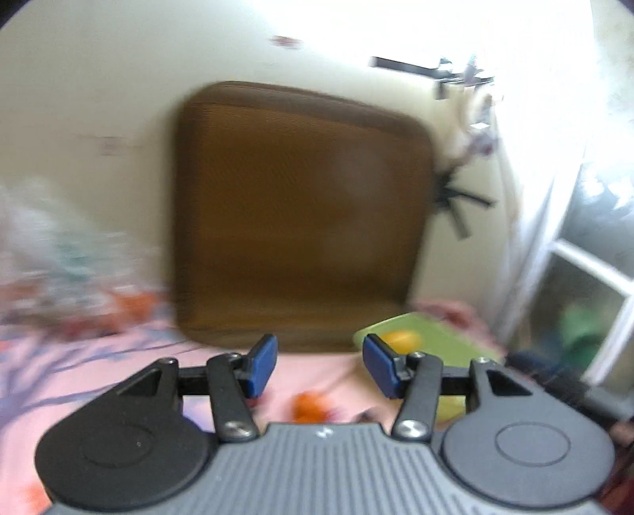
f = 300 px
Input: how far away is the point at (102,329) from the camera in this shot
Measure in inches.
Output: 11.1 inches
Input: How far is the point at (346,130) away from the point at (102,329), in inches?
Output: 15.8 inches
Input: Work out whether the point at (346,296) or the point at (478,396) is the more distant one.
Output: The point at (346,296)
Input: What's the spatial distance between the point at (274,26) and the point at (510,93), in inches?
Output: 18.0 inches
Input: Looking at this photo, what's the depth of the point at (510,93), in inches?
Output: 16.5 inches
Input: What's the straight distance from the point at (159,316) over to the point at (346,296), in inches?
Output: 11.1 inches
